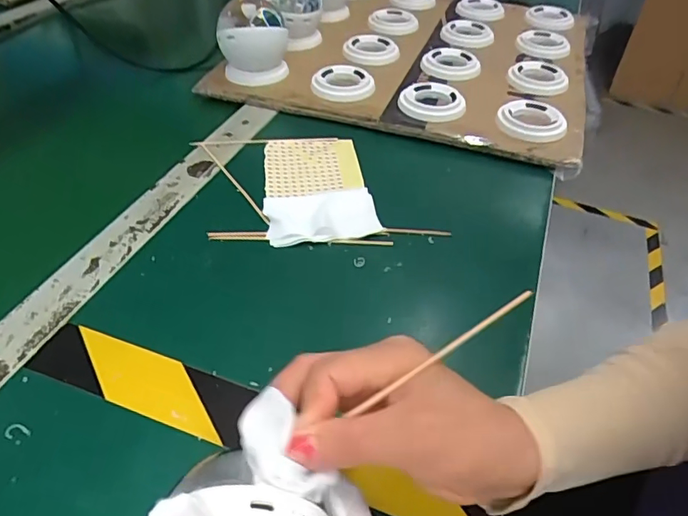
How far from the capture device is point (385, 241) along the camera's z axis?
0.415 meters

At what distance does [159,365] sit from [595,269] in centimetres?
155.5

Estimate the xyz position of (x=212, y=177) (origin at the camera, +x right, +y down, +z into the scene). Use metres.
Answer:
(-0.125, -0.076, 0.481)

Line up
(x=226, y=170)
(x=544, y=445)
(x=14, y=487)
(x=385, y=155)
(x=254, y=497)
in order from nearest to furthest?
(x=254, y=497), (x=544, y=445), (x=14, y=487), (x=226, y=170), (x=385, y=155)

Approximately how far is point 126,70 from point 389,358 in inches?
25.62

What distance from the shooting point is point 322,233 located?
409mm

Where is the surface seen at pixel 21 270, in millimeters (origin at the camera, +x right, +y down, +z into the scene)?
(-590, 23, 939)

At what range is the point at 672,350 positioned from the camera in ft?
0.972

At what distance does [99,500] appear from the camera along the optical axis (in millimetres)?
268

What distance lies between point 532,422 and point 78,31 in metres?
0.717

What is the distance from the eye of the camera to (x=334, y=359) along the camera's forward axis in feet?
0.746

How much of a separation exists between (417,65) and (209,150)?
1.019ft

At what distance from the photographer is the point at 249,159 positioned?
19.70 inches

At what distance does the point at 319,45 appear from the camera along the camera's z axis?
71.0cm

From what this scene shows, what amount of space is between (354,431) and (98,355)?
204 mm

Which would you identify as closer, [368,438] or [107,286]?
[368,438]

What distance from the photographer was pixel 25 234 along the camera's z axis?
2.983 ft

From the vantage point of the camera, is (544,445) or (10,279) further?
(10,279)

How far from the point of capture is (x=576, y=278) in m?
1.550

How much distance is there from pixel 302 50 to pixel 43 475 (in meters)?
0.592

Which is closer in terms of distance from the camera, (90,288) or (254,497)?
(254,497)

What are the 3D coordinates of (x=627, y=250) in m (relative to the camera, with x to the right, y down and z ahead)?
(0.950, -0.025, 1.667)

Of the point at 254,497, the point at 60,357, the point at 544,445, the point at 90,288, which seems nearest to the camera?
the point at 254,497
